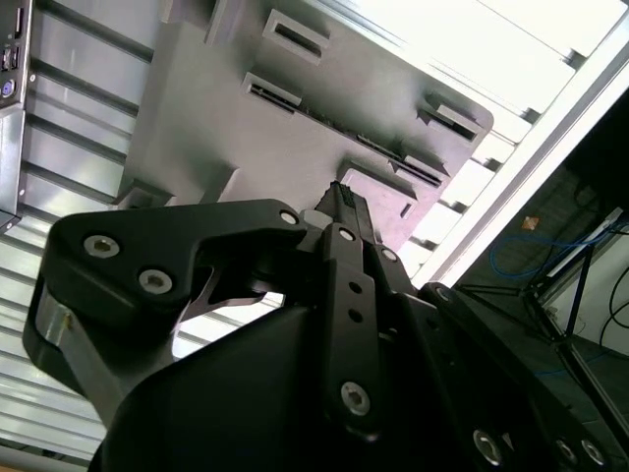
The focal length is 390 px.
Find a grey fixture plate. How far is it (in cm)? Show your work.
Position in the image: (210, 143)
Edge pixels: (149, 78), (464, 162)
Span in pixels = √((464 − 149)² + (162 − 78)²) = 326 px
Real span ≈ 22.0 cm
Distance from the camera = focal length × real span ÷ span in pixels = 390 × 22.0 ÷ 326 = 26.3 cm
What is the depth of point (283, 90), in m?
0.228
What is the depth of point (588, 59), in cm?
24.1
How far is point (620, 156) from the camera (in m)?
1.059
